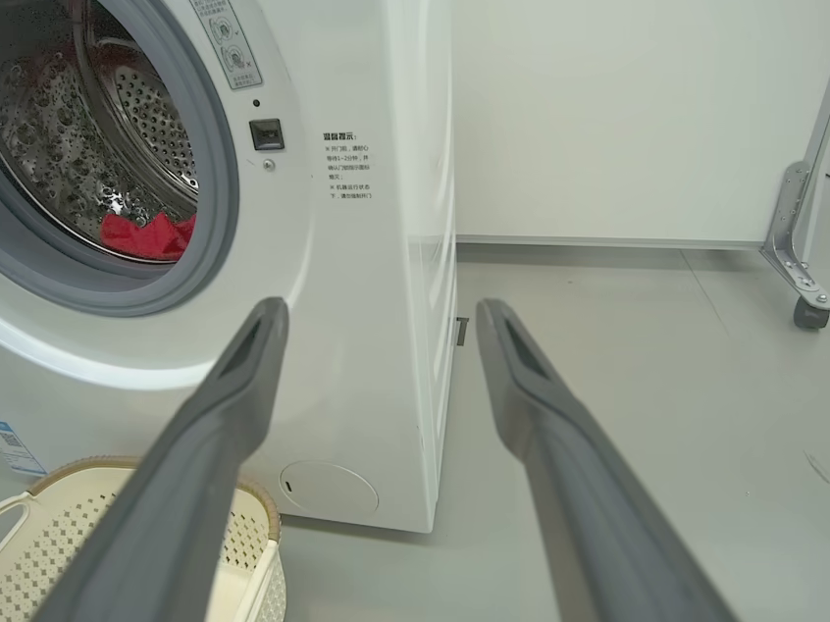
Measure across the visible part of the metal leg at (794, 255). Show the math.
Real size: about 23.5 cm
Endpoints: (781, 185), (808, 328)
Size in the image = sqrt((808 - 781)^2 + (328 - 185)^2) = 146 px
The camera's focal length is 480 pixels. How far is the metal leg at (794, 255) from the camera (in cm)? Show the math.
Distance from the camera = focal length * real size / size in the image = 480 * 23.5 / 146 = 77.3 cm
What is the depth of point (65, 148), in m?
0.64
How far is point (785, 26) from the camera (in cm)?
64.0
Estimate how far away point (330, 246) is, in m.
0.34
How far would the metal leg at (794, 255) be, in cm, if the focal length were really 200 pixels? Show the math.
Distance from the camera = focal length * real size / size in the image = 200 * 23.5 / 146 = 32.2 cm
